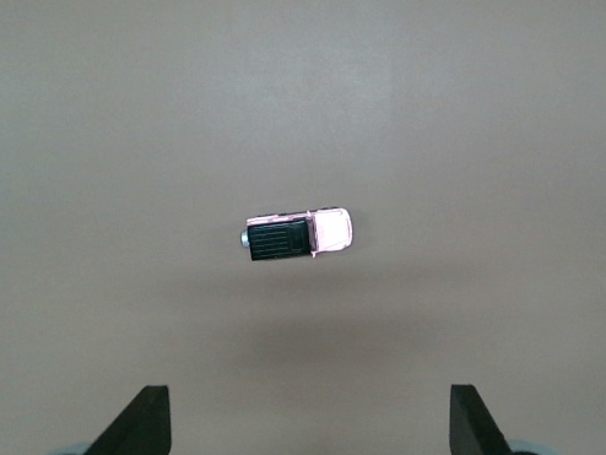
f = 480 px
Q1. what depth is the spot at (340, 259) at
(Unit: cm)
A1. Somewhere near 60.3 cm.

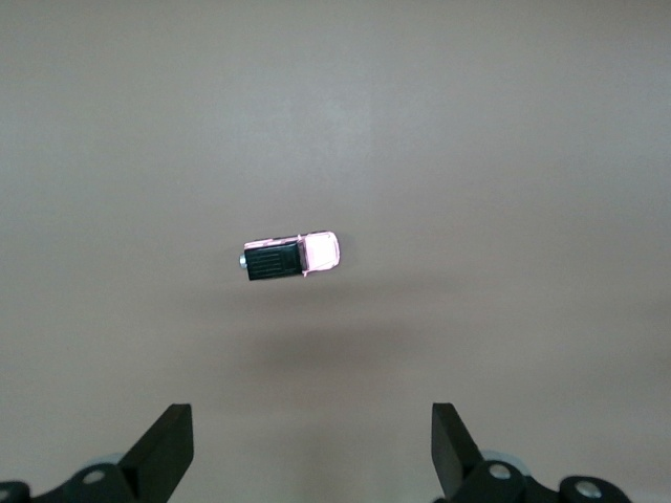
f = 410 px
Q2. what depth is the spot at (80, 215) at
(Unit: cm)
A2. Somewhere near 55.2 cm.

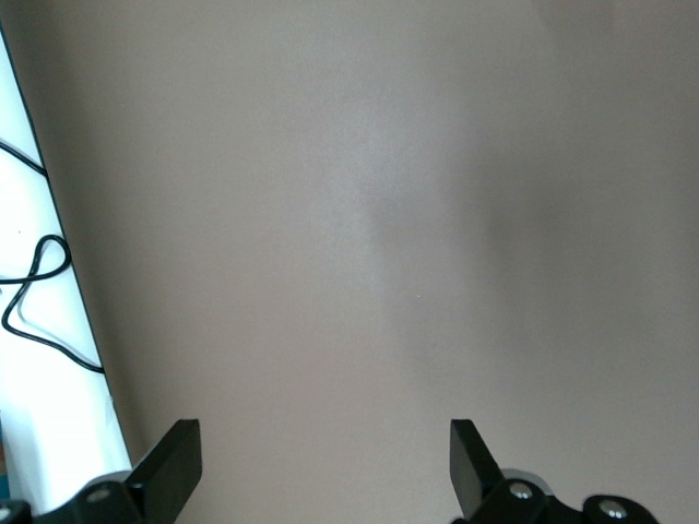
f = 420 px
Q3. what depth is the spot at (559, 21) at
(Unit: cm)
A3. Somewhere near 32.3 cm.

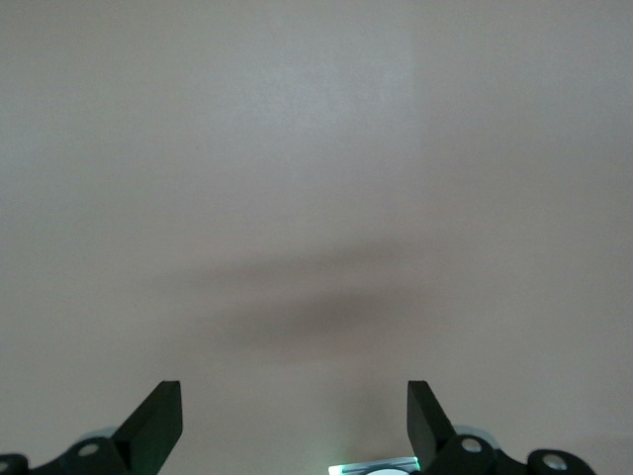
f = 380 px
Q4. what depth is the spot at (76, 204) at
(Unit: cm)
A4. Somewhere near 55.0 cm.

